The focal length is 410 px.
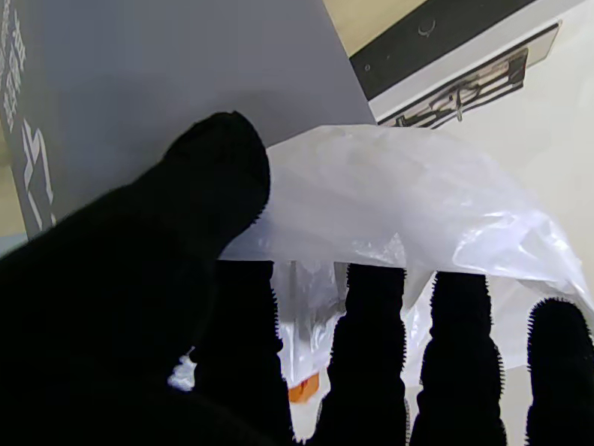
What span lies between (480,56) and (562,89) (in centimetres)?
8.6

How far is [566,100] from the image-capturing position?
38.0 cm

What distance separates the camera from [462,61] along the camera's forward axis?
0.43 metres

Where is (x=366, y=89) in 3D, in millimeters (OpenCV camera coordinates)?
(90, -170, 518)

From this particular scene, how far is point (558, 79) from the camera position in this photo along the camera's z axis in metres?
0.38

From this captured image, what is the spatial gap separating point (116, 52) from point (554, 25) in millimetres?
400

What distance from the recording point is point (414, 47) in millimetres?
468

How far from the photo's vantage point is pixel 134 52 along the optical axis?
0.16 metres

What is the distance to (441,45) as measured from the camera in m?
0.44

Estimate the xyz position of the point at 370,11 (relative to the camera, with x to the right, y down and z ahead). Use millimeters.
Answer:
(80, -229, 441)

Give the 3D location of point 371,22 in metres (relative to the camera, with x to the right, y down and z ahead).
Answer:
(0.085, -0.227, 0.464)

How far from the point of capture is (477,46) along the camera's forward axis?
41.8 cm

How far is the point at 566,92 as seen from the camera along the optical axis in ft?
1.25

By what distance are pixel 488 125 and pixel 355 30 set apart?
18.4cm

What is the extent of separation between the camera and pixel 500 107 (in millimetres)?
423

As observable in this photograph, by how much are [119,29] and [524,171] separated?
39.4 centimetres
